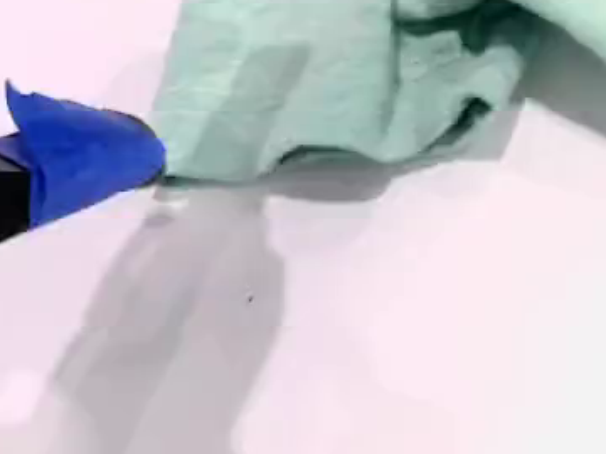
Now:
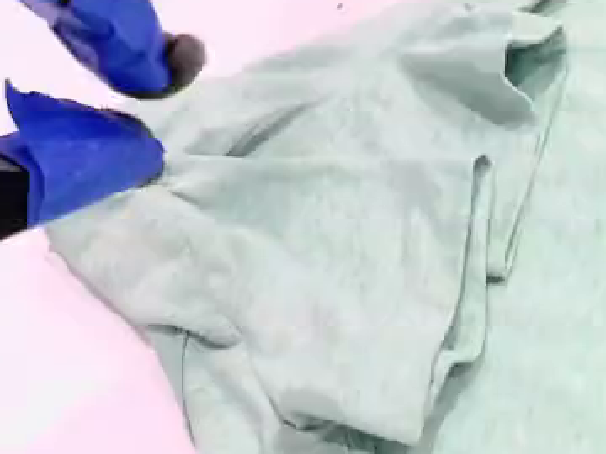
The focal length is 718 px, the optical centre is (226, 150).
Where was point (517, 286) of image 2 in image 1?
out of view
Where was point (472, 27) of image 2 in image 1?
out of view
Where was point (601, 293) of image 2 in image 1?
out of view
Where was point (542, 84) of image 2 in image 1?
out of view
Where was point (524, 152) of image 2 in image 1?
out of view
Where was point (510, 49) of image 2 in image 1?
out of view
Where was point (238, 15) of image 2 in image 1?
out of view
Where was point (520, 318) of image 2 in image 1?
out of view
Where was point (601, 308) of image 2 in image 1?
out of view
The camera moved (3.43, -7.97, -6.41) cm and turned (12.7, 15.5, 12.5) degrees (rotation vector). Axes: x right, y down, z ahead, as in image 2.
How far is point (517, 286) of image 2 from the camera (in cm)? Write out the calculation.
Same point in image 1: out of view, so can't triangulate
Depth by eye ≈ 16.6 cm
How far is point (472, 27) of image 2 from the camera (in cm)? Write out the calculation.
Same point in image 1: out of view, so can't triangulate
Depth by eye ≈ 19.3 cm
